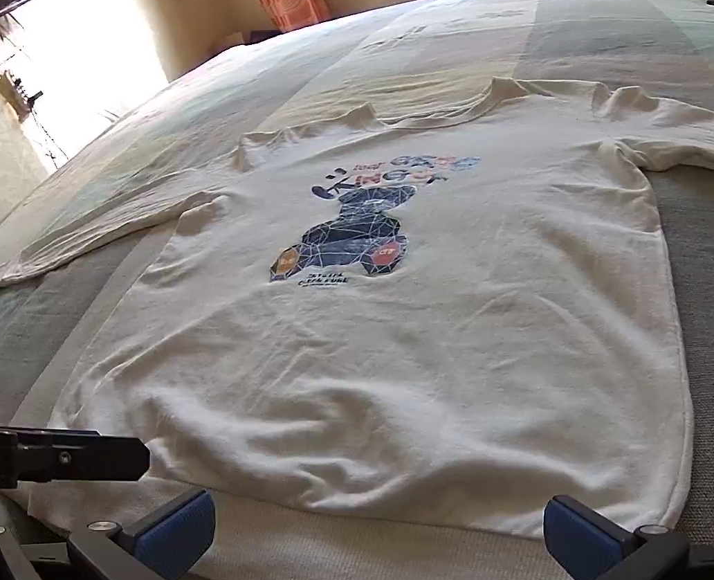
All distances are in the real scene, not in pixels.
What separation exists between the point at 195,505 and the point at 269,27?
9.876 feet

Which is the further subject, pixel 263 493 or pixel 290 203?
pixel 290 203

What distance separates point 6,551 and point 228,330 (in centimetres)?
27.4

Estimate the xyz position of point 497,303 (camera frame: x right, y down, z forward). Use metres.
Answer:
(0.075, 0.006, 0.271)

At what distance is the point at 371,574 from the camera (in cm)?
18.0

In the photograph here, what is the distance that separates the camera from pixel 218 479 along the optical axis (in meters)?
0.240

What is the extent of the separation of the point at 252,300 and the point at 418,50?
605 mm

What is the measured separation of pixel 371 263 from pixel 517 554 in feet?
0.699

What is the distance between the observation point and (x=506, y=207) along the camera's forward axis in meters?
0.336

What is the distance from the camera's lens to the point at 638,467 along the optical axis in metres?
0.172

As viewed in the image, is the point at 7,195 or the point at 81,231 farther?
the point at 7,195

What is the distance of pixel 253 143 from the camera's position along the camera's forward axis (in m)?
0.605

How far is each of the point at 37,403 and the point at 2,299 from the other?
0.354 meters

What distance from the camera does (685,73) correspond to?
0.464 m

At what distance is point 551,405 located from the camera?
0.692 feet

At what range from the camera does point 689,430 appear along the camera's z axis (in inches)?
6.80

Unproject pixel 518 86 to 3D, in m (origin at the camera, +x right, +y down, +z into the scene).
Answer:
(0.165, -0.221, 0.497)

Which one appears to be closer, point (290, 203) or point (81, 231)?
point (290, 203)

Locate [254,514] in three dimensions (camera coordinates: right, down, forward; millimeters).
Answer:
(-49, 102, 219)

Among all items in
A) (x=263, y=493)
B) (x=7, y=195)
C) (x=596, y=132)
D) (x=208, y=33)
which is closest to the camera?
(x=263, y=493)

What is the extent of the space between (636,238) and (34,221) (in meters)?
1.007

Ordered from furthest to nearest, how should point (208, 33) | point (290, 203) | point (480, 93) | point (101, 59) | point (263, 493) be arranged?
point (208, 33) > point (101, 59) > point (480, 93) > point (290, 203) > point (263, 493)

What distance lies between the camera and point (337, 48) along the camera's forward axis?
3.417ft
